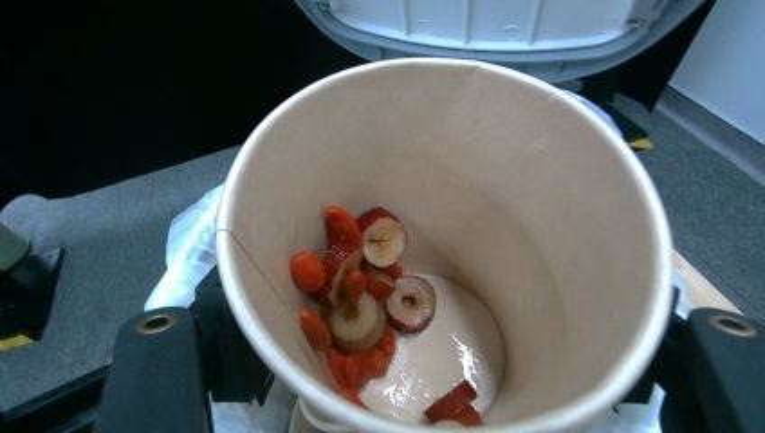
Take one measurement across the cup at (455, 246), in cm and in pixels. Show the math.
True span ≈ 8.0 cm
Edge pixels: (219, 246), (672, 246)
Span in the image = 672 - 219 = 453 px
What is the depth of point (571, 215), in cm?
9.5
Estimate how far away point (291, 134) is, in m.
0.09
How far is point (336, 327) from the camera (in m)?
0.12
